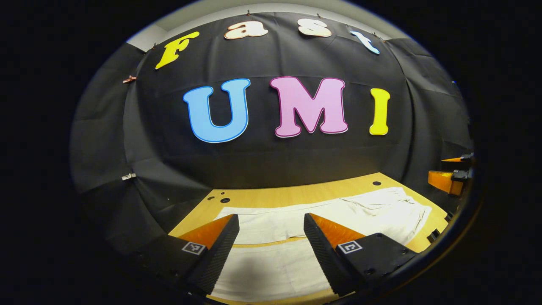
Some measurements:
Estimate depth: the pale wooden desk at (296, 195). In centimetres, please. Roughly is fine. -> 64 centimetres
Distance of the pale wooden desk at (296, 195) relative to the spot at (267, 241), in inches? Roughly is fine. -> 13 inches
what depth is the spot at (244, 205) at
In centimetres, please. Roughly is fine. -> 60 centimetres
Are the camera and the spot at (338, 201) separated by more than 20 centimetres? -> yes
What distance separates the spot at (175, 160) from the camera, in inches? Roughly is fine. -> 25 inches
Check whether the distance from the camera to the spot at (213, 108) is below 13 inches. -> no
